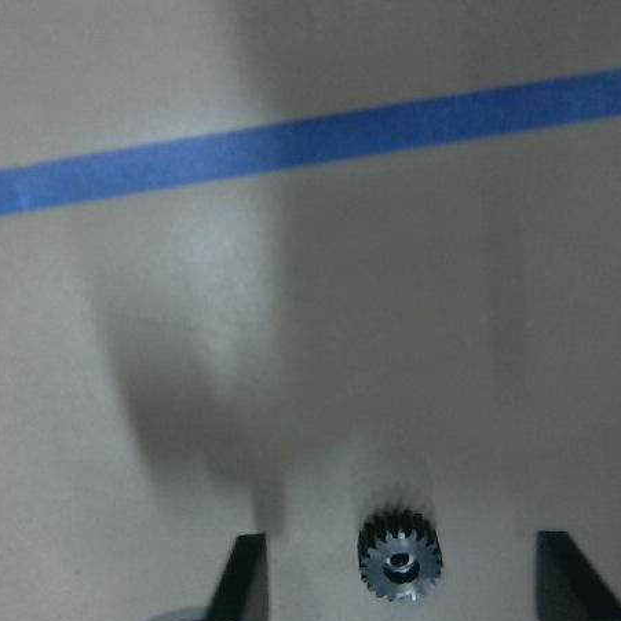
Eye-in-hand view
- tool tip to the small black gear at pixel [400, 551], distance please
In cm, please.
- Roughly 0.4 cm.
